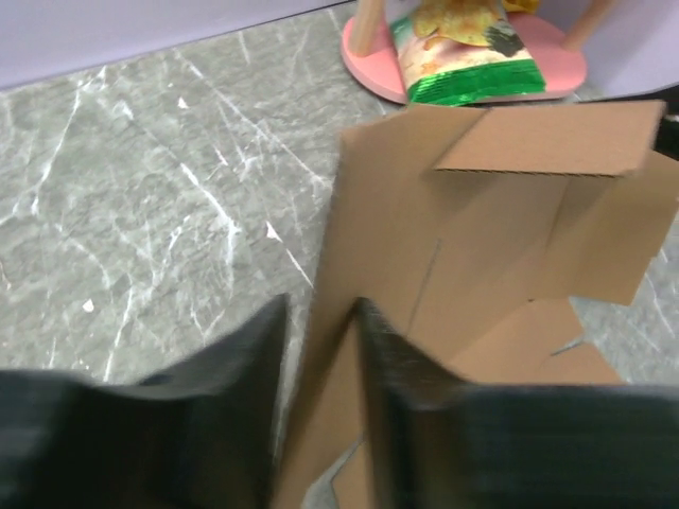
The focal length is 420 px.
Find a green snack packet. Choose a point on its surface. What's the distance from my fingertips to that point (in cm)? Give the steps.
Where the fingertips would meet: at (321, 306), depth ≈ 14.9 cm
Green snack packet: at (463, 55), depth ≈ 47.6 cm
Forward = object depth - fingertip depth = 47.6 - 14.9 = 32.7 cm
Right of the fingertips ≈ 15.0 cm
Down from the fingertips ≈ -25.0 cm
Distance = √(forward² + right² + down²) = √(32.7² + 15.0² + (-25.0)²) = 43.8 cm
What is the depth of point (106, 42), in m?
0.480
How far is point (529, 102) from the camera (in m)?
0.608
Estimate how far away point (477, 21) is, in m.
0.476
